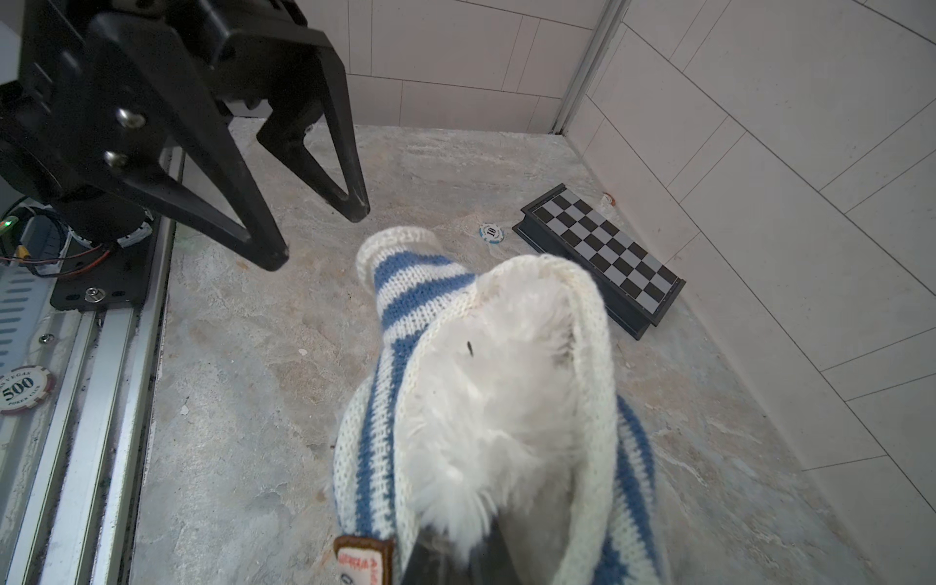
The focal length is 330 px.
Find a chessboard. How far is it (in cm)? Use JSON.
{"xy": [563, 228], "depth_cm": 50.9}
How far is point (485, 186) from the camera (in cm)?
58.1
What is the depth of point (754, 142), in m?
0.458
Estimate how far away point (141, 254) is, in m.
0.362
